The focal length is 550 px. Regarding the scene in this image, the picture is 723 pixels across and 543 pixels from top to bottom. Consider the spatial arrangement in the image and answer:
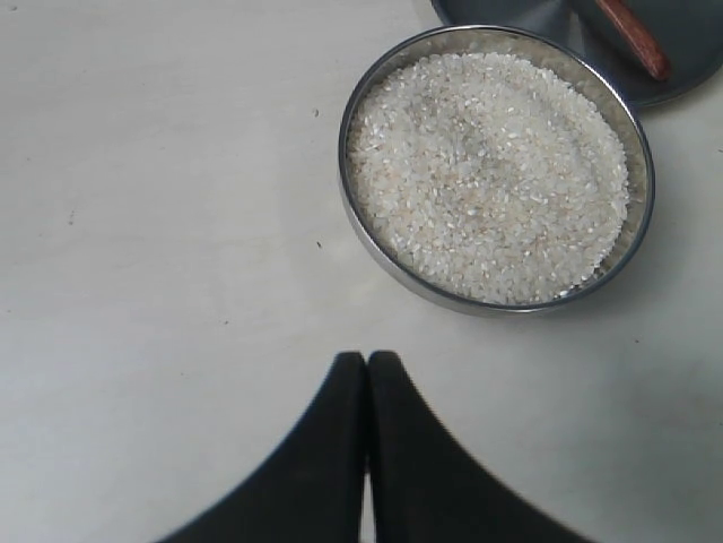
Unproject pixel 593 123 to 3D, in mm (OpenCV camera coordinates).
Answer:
(110, -57, 263)

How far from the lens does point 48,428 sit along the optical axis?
0.249m

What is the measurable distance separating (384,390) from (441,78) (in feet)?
0.663

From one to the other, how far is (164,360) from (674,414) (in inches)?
9.76

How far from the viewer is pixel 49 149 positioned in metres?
0.293

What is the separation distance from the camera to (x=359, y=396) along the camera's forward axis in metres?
0.095

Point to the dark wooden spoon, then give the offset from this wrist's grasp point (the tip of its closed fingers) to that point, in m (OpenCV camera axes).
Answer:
(633,37), offset (0.161, -0.155, 0.214)

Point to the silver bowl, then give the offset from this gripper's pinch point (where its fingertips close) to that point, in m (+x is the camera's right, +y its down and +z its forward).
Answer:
[359,232], offset (-0.001, -0.037, 0.111)

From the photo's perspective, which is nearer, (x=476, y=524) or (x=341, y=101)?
(x=476, y=524)

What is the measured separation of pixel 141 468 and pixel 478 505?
8.76 inches

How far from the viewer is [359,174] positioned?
24.0cm

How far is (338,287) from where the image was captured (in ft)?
0.927

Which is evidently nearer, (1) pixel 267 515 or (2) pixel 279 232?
(1) pixel 267 515

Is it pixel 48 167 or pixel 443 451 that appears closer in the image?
pixel 443 451

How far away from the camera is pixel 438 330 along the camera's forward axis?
0.279m

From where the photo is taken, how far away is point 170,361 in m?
0.263

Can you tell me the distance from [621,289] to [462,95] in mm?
133

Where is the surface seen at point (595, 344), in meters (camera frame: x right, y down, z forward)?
(0.120, 0.050, 0.283)

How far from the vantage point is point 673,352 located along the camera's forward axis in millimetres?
285
